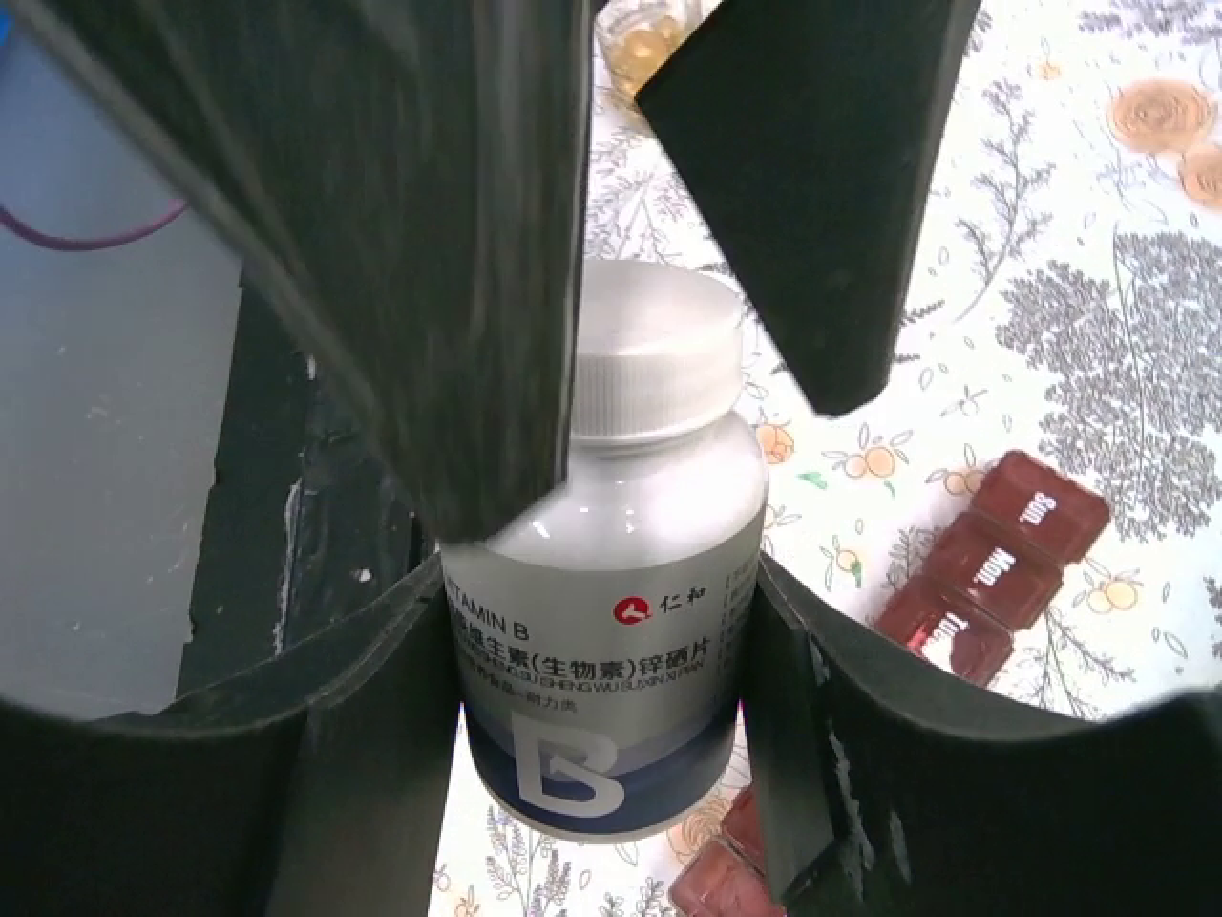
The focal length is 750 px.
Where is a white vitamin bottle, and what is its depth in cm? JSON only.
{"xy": [600, 612], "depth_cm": 10.0}
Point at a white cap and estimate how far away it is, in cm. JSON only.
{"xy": [659, 325], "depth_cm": 9.2}
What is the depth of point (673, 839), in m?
0.27
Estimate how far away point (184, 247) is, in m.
0.46
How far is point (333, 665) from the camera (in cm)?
8.7
